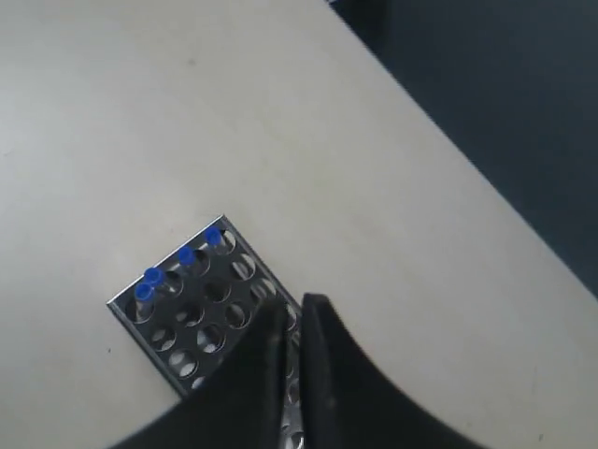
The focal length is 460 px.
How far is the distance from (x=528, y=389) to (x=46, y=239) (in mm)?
508

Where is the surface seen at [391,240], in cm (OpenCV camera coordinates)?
(10.3, 4.0, 51.1)

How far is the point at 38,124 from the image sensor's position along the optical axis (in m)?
0.447

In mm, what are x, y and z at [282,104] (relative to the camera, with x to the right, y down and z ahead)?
(-17, -115, 525)

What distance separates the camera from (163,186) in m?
0.461

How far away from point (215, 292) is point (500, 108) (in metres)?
0.658

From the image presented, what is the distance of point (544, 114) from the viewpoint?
74.6cm

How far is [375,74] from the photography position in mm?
571

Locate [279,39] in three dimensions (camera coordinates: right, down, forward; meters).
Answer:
(-0.022, -0.196, 0.550)

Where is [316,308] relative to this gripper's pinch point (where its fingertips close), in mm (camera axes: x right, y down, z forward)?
(5, -8, -12)

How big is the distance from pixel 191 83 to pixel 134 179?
12.5 cm

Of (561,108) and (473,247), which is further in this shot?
(561,108)

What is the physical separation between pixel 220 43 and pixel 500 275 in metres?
0.417

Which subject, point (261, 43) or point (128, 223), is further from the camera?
point (261, 43)

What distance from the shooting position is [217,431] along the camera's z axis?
0.202ft

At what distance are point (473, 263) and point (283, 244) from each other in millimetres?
223

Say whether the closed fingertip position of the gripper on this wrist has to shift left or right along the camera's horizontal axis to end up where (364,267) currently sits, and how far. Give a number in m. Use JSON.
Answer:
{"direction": "right", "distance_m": 0.072}

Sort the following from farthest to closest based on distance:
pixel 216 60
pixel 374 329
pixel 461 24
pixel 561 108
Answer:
1. pixel 461 24
2. pixel 561 108
3. pixel 216 60
4. pixel 374 329

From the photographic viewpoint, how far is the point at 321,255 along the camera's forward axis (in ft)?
1.587

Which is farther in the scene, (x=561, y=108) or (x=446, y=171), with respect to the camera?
(x=561, y=108)

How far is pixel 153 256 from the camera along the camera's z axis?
43.9cm

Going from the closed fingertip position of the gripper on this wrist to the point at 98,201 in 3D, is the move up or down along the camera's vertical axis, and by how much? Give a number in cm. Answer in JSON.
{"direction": "up", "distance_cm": 3.5}

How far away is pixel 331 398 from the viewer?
7.2 centimetres

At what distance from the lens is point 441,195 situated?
545mm

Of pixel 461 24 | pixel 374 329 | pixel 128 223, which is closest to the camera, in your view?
pixel 128 223

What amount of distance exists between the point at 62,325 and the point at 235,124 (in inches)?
10.06

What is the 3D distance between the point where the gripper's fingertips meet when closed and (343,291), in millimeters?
367
